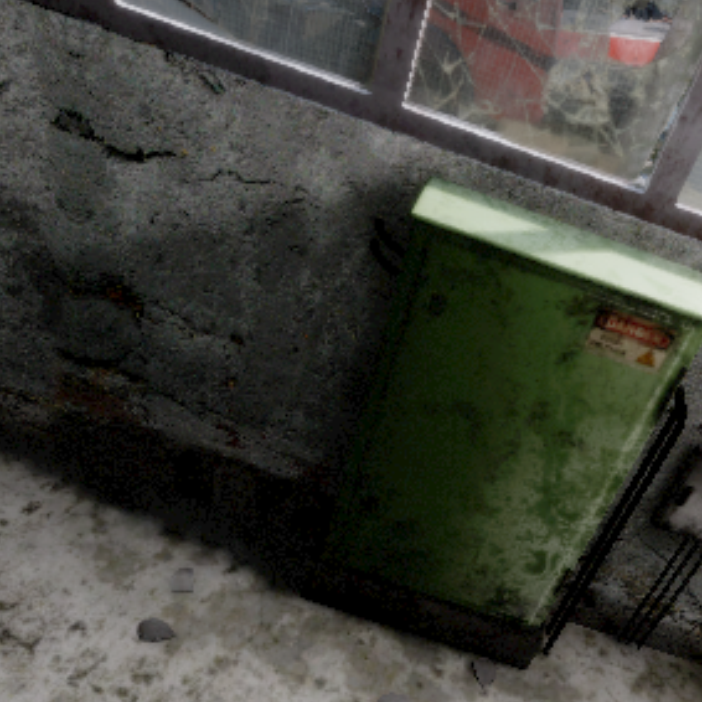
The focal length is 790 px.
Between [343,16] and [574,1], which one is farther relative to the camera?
[343,16]

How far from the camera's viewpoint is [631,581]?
4571mm

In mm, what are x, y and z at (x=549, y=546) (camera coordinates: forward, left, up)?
(4003, -1058, -1043)

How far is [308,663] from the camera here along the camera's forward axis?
168 inches

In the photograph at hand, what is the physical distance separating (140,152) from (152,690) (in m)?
2.64

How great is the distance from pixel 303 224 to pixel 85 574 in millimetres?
2291

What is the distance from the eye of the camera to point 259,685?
13.5 feet

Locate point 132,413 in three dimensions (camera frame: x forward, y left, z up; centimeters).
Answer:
(493, 126, -40)

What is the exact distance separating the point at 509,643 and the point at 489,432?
1481mm

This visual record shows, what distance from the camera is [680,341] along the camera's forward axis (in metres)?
3.27

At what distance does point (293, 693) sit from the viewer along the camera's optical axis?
4.11 meters

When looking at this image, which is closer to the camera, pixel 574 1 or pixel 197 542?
pixel 197 542

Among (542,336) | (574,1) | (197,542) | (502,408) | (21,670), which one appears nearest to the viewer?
(542,336)

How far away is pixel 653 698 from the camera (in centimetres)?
447

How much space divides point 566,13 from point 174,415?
5834 millimetres

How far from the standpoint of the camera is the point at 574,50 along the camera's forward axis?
8142mm

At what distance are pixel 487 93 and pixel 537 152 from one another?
5.39m

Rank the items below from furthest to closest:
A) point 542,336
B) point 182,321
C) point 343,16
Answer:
point 343,16 → point 182,321 → point 542,336

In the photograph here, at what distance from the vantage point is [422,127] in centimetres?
368

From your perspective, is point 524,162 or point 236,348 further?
point 236,348

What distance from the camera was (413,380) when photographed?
12.2 ft

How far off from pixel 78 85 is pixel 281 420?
1.91m

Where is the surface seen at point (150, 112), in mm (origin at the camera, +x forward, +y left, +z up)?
(3970, 883, 1056)
